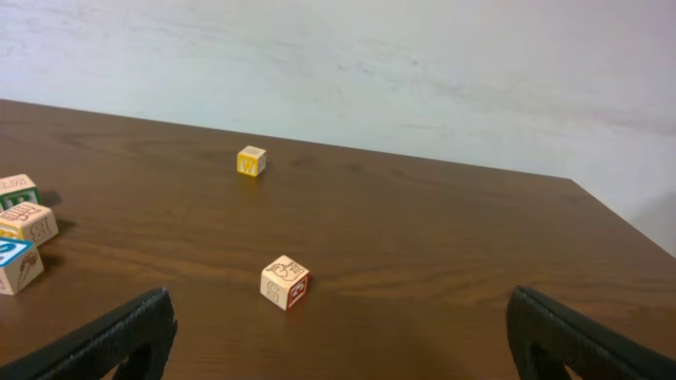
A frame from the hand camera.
Operator: What is the distance between the camera and point x=600, y=24? No need to be exact.
Robot: 57 cm.
Operator: What is the true 3D distance from point x=96, y=98 to point x=15, y=270? No need to be exact.
Robot: 43 cm.
Operator: At what distance from the camera does point x=15, y=270 appear? No need to be exact.
Robot: 26 cm.
